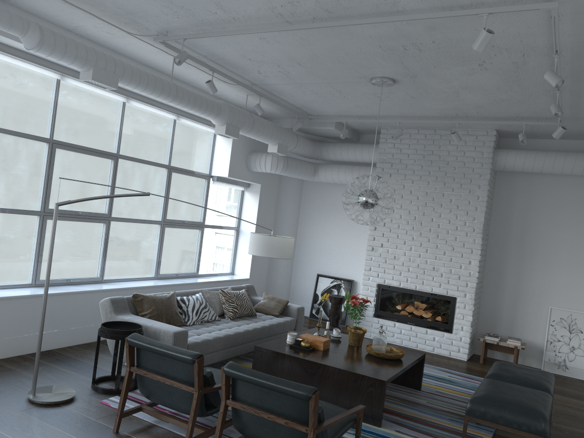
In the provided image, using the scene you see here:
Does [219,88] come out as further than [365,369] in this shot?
Yes

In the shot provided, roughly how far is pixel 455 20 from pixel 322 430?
296cm

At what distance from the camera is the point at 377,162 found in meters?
7.75

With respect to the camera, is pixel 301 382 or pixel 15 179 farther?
pixel 15 179

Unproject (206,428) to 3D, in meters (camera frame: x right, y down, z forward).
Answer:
(-0.64, 1.56, 3.79)

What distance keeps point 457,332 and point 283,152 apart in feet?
11.8

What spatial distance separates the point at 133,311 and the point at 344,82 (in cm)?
330

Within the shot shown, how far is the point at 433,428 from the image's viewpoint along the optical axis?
4.33 m

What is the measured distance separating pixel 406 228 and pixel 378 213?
8.09 feet

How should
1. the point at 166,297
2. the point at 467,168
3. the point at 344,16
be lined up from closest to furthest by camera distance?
the point at 344,16 → the point at 166,297 → the point at 467,168

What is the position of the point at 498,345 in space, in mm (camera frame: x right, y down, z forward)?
(2852, 1747, 6996)

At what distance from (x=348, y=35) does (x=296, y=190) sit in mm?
4831

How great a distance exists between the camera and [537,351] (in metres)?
7.10

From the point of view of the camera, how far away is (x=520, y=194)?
7320mm

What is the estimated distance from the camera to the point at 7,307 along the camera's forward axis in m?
4.77

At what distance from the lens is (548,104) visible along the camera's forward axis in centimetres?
548

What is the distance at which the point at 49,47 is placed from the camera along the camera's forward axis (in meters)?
4.12

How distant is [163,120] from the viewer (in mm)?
25833

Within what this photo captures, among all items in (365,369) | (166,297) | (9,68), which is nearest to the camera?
(365,369)

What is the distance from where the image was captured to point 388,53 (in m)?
4.53

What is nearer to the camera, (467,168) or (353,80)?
(353,80)

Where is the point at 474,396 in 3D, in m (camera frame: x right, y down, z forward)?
(1.42, 1.38, 3.95)

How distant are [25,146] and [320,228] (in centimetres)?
1429
